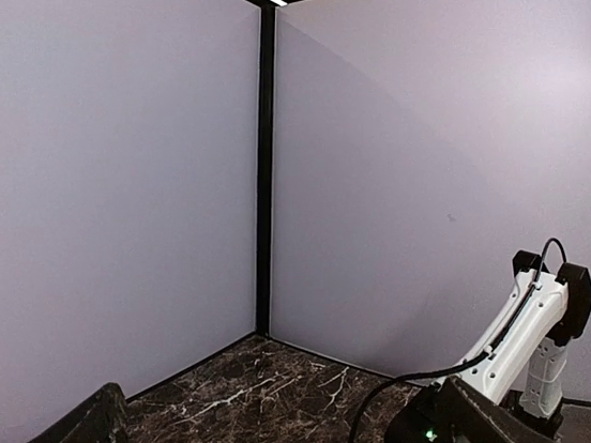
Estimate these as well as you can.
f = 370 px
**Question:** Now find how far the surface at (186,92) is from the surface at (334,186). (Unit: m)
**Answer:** It's about 0.425 m.

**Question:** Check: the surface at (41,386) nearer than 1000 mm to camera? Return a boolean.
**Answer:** true

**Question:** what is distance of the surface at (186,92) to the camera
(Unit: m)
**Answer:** About 0.761 m.

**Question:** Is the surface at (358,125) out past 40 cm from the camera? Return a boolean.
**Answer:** true

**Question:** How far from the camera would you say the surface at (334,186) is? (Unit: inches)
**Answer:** About 36.2 in from the camera.

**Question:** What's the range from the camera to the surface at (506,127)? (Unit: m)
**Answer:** The surface at (506,127) sits about 0.664 m away.

